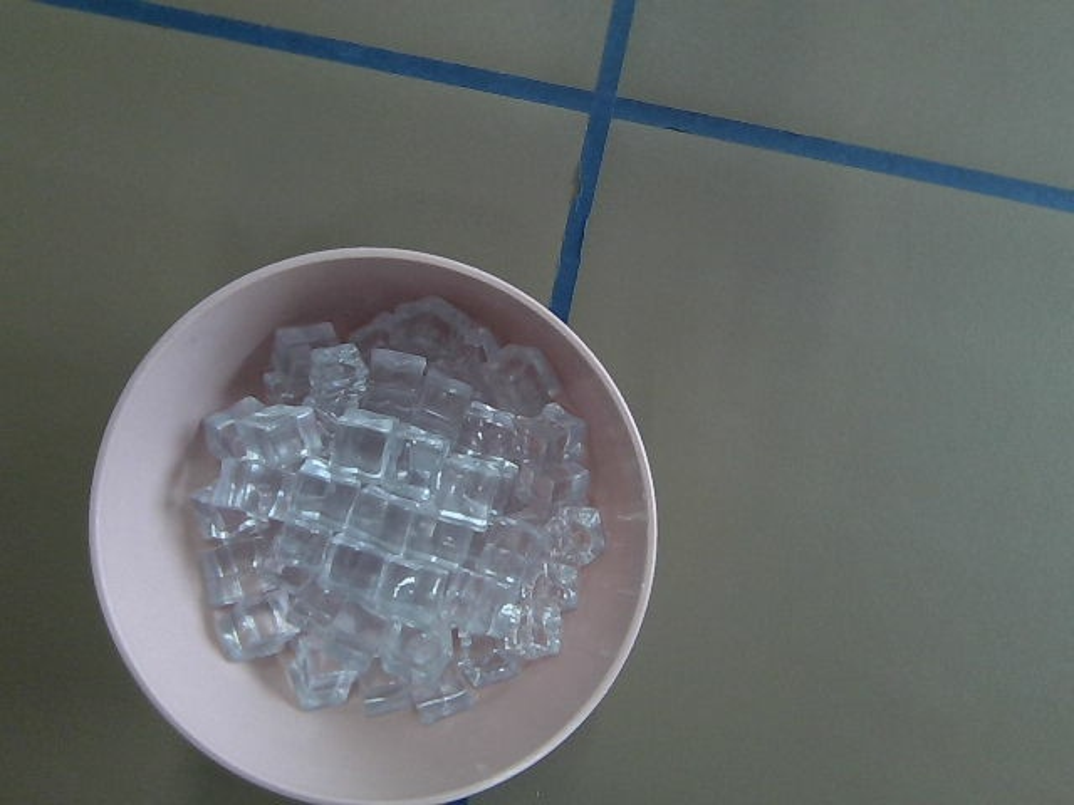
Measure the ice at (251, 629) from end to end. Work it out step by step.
Real span ≈ 2.7 cm
Edges: (220, 640), (284, 619)
Apparent span = √((284 - 220)² + (640 - 619)²) = 67 px
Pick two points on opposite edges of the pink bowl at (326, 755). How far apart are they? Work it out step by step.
Real span ≈ 20.2 cm
Edges: (91, 525), (655, 525)
Apparent span = 655 - 91 = 564 px
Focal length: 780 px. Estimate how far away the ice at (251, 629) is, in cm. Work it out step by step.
Depth = focal length × real span / apparent span = 780 × 2.7 / 67 = 31.4 cm
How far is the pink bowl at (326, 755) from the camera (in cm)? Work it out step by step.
Depth = focal length × real span / apparent span = 780 × 20.2 / 564 = 27.9 cm
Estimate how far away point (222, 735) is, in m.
0.289
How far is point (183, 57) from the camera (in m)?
0.364
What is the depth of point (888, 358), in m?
0.367
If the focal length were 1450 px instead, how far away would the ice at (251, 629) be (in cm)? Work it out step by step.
Depth = focal length × real span / apparent span = 1450 × 2.7 / 67 = 58.4 cm
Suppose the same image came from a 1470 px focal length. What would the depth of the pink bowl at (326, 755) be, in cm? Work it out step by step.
Depth = focal length × real span / apparent span = 1470 × 20.2 / 564 = 52.6 cm
